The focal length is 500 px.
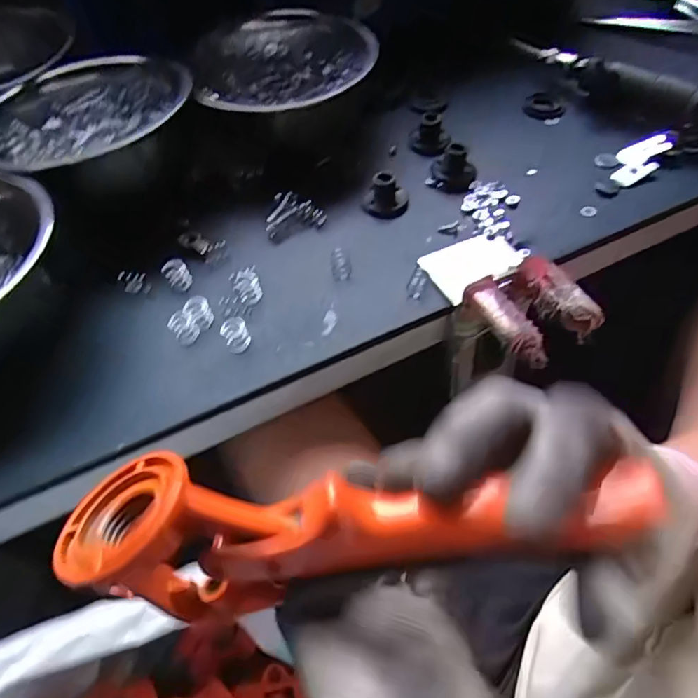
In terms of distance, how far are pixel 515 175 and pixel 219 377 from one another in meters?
0.34

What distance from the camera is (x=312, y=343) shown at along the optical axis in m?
0.38

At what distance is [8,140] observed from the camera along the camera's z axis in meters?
0.49

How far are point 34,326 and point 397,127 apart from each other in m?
0.39

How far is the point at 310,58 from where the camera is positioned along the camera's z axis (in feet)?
1.83

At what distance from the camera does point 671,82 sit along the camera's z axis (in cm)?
48.2

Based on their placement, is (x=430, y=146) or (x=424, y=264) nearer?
(x=424, y=264)

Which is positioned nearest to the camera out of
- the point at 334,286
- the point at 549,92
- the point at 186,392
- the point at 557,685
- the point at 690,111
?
the point at 557,685

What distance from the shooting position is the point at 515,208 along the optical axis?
17.77 inches

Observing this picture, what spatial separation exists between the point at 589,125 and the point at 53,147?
518mm

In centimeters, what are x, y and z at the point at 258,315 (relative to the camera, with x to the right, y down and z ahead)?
(-7.0, -2.5, 40.1)

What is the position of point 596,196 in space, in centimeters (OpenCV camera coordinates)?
(22.8, -13.8, 45.8)

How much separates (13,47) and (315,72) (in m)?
0.33

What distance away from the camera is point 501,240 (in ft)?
1.41

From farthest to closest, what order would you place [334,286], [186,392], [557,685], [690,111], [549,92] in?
[549,92]
[690,111]
[334,286]
[186,392]
[557,685]

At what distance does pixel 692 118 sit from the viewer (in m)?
0.47

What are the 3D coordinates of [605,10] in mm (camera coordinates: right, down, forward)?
(336, -437, 670)

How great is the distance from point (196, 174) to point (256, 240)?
8.3cm

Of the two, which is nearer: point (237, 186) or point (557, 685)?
point (557, 685)

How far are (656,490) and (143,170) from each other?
441 millimetres

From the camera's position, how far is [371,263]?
1.400ft

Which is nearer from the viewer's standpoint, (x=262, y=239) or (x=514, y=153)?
(x=262, y=239)

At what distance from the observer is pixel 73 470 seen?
0.34 meters
